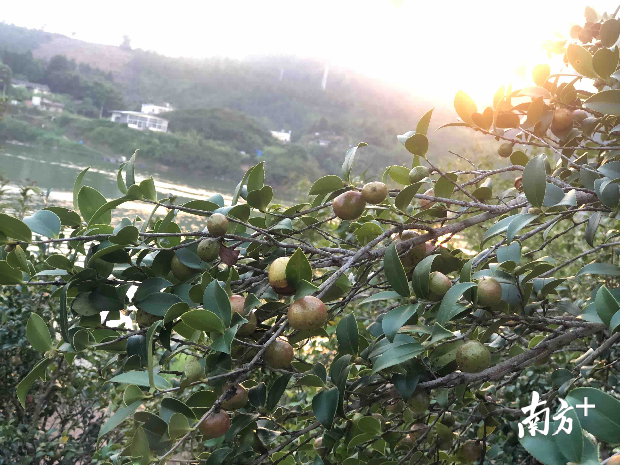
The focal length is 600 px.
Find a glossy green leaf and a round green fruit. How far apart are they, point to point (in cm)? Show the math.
Glossy green leaf: pixel (395, 271), depth ≈ 56.0 cm
Round green fruit: pixel (307, 313), depth ≈ 53.4 cm
Difference across the image ≈ 9.0 cm
Depth difference = 56.0 − 53.4 = 2.6 cm
Straight-line distance = √(difference across the image² + depth difference²) = √(9.0² + 2.6²) = 9.4 cm
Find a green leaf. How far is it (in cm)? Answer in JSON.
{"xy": [140, 379], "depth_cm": 49.5}
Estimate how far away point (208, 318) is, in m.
0.502
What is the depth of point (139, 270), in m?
0.628
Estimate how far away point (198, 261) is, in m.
0.624
